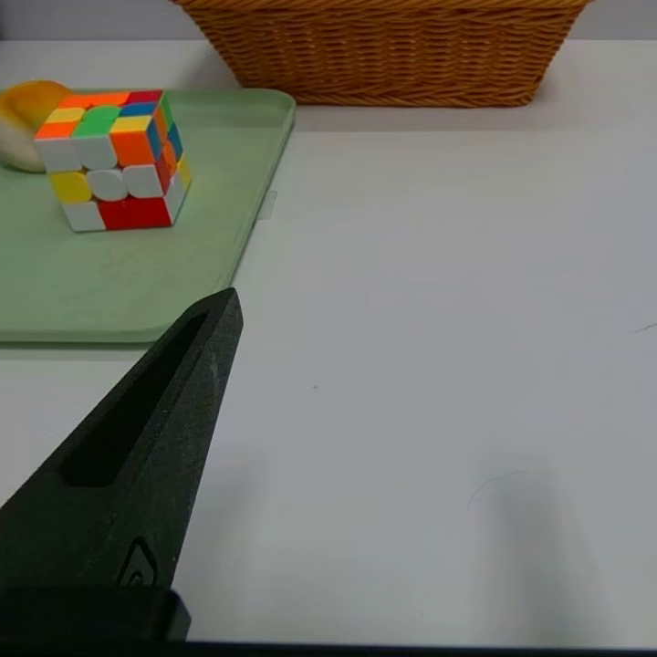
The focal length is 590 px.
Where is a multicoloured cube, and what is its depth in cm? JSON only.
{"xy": [106, 138], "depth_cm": 29.2}
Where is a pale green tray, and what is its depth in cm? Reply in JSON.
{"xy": [41, 284], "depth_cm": 29.4}
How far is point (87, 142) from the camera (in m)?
0.292
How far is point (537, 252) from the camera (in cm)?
31.5
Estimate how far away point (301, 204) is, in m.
0.351
